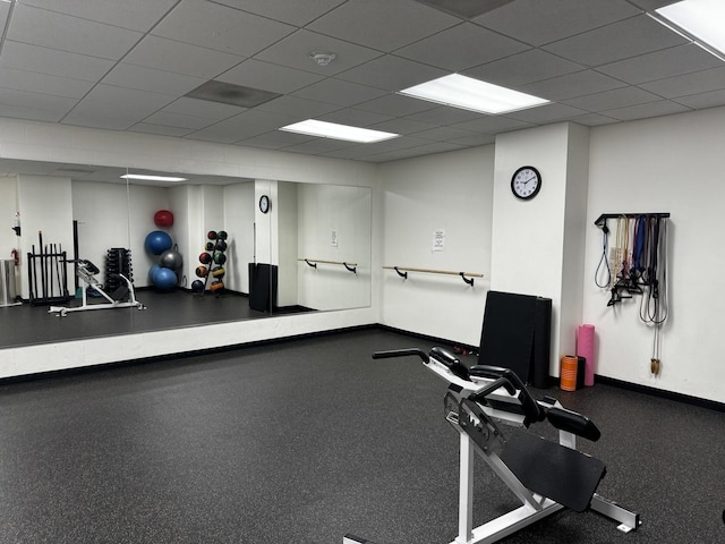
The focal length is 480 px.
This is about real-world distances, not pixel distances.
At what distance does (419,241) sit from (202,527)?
4.81m

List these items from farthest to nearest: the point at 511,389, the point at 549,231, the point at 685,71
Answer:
1. the point at 549,231
2. the point at 685,71
3. the point at 511,389

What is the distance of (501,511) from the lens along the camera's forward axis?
98.7 inches

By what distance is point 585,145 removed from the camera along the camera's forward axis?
4680mm

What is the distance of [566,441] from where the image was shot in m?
2.62

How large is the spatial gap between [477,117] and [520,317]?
6.46ft

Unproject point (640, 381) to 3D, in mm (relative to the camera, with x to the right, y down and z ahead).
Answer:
(2592, 1019, 4430)

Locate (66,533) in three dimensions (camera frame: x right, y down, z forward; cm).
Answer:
(-142, 126, 229)

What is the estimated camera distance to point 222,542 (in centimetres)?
224

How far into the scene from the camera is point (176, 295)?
593 cm

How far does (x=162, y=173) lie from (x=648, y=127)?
497cm

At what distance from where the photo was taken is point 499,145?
5.09 m

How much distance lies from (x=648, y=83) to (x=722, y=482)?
8.60 feet

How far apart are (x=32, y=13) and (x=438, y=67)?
2.22m

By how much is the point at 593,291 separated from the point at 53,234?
583 centimetres

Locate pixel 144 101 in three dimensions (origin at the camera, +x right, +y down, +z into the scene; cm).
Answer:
(-176, -137, 383)

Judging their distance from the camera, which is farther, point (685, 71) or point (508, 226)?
point (508, 226)

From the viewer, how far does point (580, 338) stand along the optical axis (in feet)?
15.2

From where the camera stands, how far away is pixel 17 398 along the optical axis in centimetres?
413

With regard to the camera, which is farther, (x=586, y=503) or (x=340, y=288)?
(x=340, y=288)

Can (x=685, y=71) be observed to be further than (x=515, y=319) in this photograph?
No

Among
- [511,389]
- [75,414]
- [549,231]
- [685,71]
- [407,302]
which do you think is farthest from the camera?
[407,302]

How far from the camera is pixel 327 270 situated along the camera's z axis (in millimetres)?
7016
